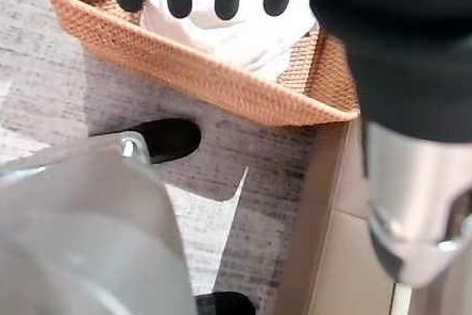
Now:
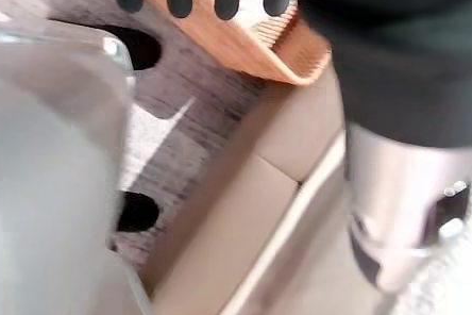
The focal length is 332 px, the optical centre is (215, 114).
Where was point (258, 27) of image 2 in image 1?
[283, 76]
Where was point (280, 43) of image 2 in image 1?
[311, 84]
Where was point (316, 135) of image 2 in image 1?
hidden
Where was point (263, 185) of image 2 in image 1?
[358, 245]
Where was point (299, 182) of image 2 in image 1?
hidden
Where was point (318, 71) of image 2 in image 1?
hidden
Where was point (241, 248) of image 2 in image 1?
out of view
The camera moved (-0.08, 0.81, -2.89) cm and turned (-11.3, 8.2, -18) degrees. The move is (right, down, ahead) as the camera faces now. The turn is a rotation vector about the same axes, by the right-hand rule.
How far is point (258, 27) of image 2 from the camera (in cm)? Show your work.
In image 1: (283, 76)
Lens distortion: small
With the camera's turn undone = (283, 76) rotated by (11.3, -8.2, 18) degrees = (256, 26)
Parallax in x = 256 - 258 = -2 px, too small to triangulate
Depth by eye: about 55.9 cm
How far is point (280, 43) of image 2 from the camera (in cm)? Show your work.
In image 1: (311, 84)
Lens distortion: small
With the camera's turn undone = (311, 84) rotated by (11.3, -8.2, 18) degrees = (279, 43)
Parallax in x = 279 - 280 = -1 px, too small to triangulate
Depth by eye: about 57.1 cm
